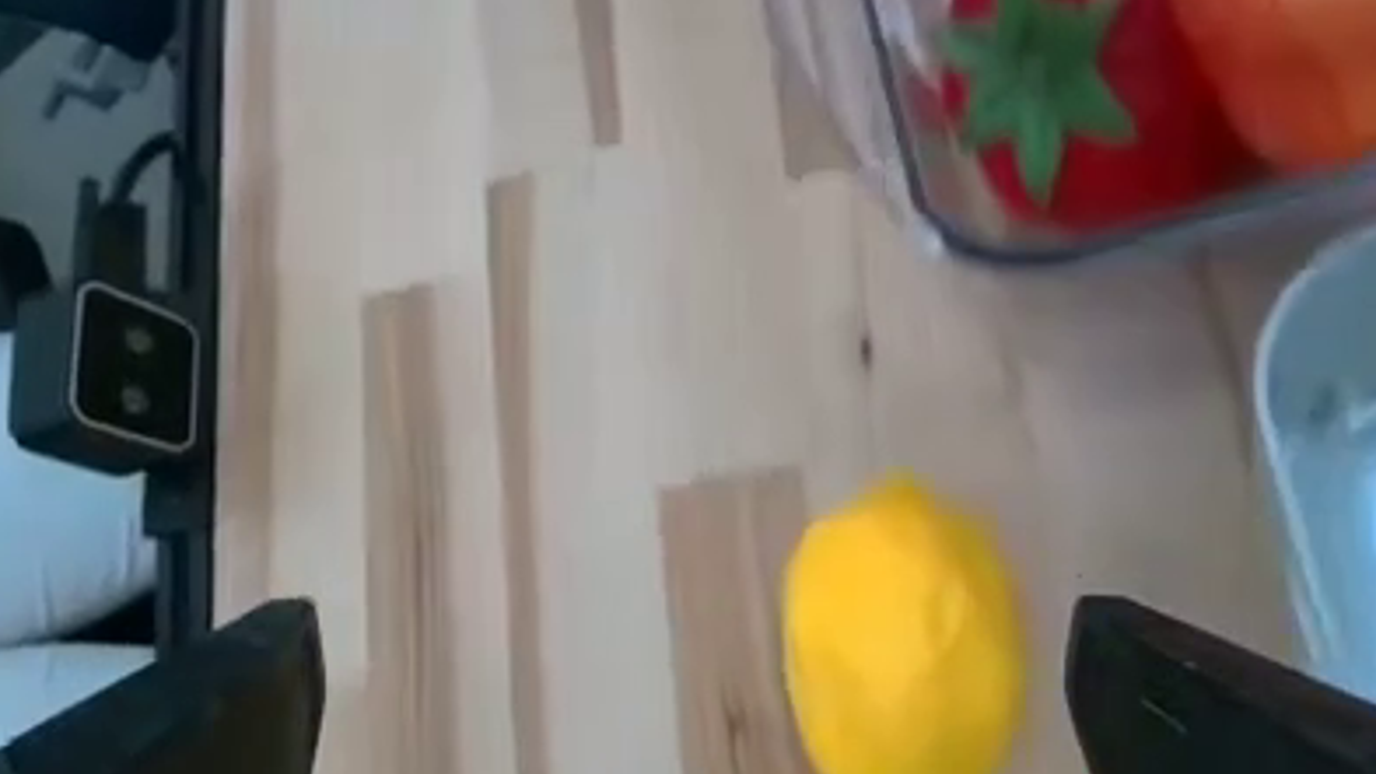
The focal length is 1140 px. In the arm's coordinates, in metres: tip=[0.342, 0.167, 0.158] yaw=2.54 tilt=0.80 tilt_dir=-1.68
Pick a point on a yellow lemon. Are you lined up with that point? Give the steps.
Yellow lemon: pixel (901, 607)
Spot straight below the gripper: (924, 748)
Gap right in the picture ~ 0.000 m
Gap up in the picture ~ 0.025 m
Picture right, in the arm's axes = (cos(yaw), sin(yaw)) = (cos(2.54), sin(2.54)) = (-0.824, 0.566)
Picture up, in the arm's axes = (-sin(yaw), cos(yaw)) = (-0.566, -0.824)
Move = gap right * picture right + gap up * picture up = 0.000 * (-0.824, 0.566) + 0.025 * (-0.566, -0.824) = (-0.014, -0.021) m
Goal = tip + move = (0.342, 0.167) + (-0.014, -0.021) = (0.328, 0.146) m
Distance to move = sqrt((-0.014)**2 + (-0.021)**2) = 0.025 m
Lined up (within 0.02 m)? 0.025 >= 0.02, so no
